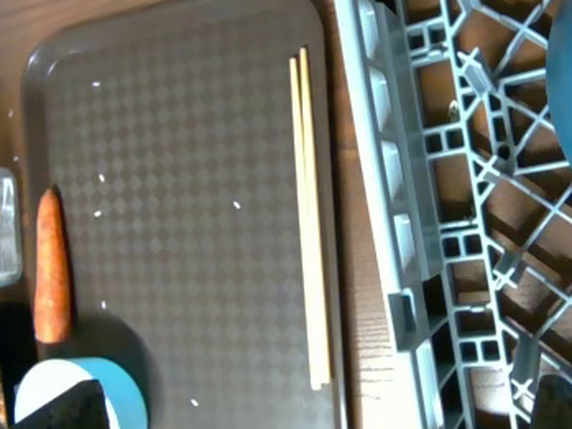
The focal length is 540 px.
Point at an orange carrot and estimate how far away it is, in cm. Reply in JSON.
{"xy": [51, 273], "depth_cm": 47.0}
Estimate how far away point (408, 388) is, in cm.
26.7
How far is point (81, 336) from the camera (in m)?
0.486
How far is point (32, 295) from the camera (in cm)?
51.1
